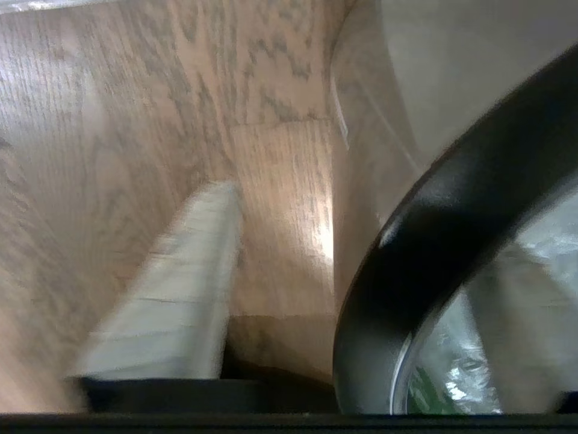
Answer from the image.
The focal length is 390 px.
Q: Camera-to-spot at pixel (22, 88) range?
A. 80.0 cm
B. 42.8 cm
C. 149.6 cm
A: B. 42.8 cm
Q: which is deeper the spot at pixel (80, 71) or the spot at pixel (112, 179)
A. the spot at pixel (80, 71)
B. the spot at pixel (112, 179)
A: B. the spot at pixel (112, 179)
Q: Tell me if the spot at pixel (250, 65) is farther away than the spot at pixel (34, 124).
A. No
B. Yes
A: A. No
Q: Compute the depth of the spot at pixel (32, 165) in camera coordinates.
A. 76.9 cm
B. 47.6 cm
A: B. 47.6 cm
Q: How far does the camera sit from the spot at pixel (253, 67)?
A. 70.4 cm
B. 231.9 cm
C. 127.8 cm
D. 38.8 cm
A: D. 38.8 cm
Q: How far do you reckon the spot at pixel (22, 88) is from the spot at pixel (32, 165)?
A. 9.2 cm
B. 5.2 cm
A: A. 9.2 cm
